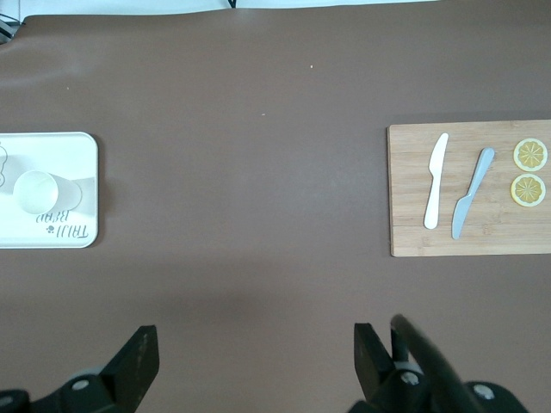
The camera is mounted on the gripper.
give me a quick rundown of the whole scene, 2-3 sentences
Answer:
A brown tabletop has a white tray with a white cup on the left and a wooden board on the right. The board holds two knives and two round citrus slices. Black gripper parts show along the bottom edge.
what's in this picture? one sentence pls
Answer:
It's a view of a brown table with a cup on a white tray at one side and knives and citrus slices on a wooden board at the other.
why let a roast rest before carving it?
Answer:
Resting lets the juices settle back into the meat so fewer run out when it's cut.
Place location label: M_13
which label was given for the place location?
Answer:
The place location label is M_13.
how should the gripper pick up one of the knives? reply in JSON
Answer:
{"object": "knife", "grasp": "close on the handle from above", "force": "gentle but firm", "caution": "keep the blade pointed away from people"}
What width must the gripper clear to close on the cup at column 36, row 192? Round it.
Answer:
approximately 7 centimetres
